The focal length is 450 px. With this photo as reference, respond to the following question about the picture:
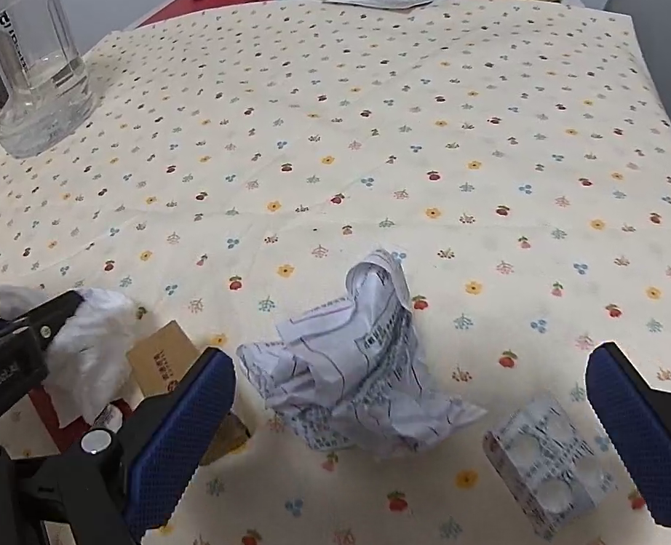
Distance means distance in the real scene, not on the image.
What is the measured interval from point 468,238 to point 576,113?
0.497 ft

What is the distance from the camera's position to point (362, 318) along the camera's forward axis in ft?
0.44

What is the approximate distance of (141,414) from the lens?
3.37 inches

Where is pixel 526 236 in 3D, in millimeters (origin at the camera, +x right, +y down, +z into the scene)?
(95, -17, 210)

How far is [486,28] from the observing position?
0.38 metres

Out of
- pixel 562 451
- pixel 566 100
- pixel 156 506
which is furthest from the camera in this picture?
pixel 566 100

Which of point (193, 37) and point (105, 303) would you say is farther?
point (193, 37)

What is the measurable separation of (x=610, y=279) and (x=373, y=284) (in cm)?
12.8

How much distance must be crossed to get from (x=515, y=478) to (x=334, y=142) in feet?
0.73

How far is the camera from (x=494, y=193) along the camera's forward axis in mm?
231

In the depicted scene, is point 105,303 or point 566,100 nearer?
point 105,303

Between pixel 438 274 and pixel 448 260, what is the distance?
10 mm

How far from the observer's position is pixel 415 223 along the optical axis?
0.23 m

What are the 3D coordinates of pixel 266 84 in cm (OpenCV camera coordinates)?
(-6.2, -15.5, 34.8)

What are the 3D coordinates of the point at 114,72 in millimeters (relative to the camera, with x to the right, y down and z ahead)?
(-269, -221, 442)

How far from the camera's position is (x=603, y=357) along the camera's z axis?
0.308ft

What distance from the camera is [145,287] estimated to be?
0.23 meters

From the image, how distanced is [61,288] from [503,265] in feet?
0.82

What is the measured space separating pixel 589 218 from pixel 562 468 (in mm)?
148

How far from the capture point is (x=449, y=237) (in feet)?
0.71

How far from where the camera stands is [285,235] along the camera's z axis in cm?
23.5

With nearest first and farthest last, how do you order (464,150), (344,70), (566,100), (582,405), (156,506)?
(156,506) < (582,405) < (464,150) < (566,100) < (344,70)

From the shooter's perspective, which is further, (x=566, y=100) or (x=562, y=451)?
(x=566, y=100)
